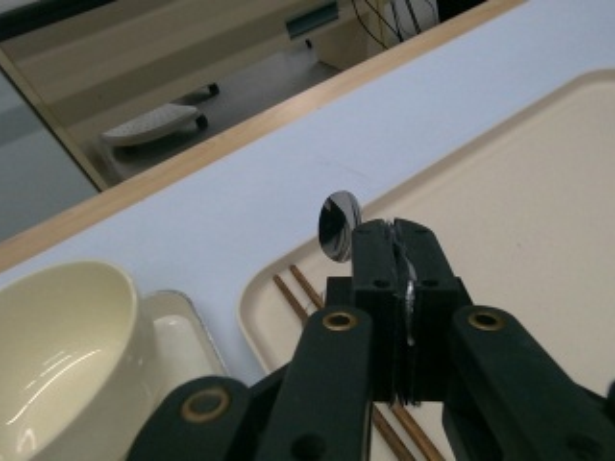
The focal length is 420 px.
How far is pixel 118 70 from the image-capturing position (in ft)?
4.087

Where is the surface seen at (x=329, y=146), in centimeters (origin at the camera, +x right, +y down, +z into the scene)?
(2.1, -7.7, 38.4)

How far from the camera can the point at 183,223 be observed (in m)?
0.355

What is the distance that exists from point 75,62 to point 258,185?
109.5 centimetres

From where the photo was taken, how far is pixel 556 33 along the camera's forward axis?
1.419 feet

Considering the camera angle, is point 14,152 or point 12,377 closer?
point 12,377

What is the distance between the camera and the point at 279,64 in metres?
2.082

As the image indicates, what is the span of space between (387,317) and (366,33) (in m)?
1.661

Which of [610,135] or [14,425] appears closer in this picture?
[14,425]

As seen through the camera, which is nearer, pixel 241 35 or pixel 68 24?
pixel 68 24

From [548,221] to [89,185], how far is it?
133.1 centimetres

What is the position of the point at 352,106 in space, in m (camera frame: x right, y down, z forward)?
(0.047, -0.128, 0.426)

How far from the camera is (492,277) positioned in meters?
0.233

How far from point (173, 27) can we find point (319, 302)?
4.109 ft

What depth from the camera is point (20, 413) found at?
0.240 metres

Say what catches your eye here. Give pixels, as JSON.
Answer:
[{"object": "metal spoon", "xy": [339, 225]}]

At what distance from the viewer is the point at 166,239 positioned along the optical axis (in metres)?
0.347

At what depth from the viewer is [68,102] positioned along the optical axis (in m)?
1.228
